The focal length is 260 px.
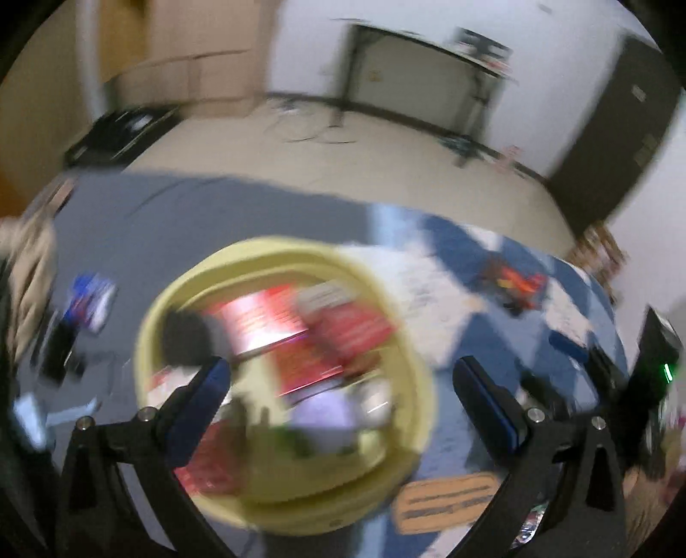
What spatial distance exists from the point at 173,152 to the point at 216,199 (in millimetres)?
1453

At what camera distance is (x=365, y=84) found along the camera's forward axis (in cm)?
179.1

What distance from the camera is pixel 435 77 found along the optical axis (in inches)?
62.47

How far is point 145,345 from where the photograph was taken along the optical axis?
0.635ft

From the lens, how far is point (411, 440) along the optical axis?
19.9cm

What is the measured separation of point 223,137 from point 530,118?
261.3 centimetres

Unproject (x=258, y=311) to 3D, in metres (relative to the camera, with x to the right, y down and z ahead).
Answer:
(-0.080, 0.029, 0.259)

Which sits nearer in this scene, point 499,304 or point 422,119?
point 499,304

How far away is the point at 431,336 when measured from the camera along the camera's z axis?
298mm

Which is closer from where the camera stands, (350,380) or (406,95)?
(350,380)

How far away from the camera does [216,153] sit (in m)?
1.288

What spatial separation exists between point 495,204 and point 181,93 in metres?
2.536

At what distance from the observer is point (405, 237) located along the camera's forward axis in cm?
35.7

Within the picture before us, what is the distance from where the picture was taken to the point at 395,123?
1.931 m

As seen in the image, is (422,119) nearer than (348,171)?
No

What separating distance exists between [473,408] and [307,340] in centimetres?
18.2

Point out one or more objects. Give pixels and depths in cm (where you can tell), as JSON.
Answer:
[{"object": "orange-brown flat box", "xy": [448, 499]}, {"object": "dark round puck", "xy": [184, 334], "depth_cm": 21.5}]

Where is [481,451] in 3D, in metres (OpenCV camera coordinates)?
(0.172, 0.201, 0.232)
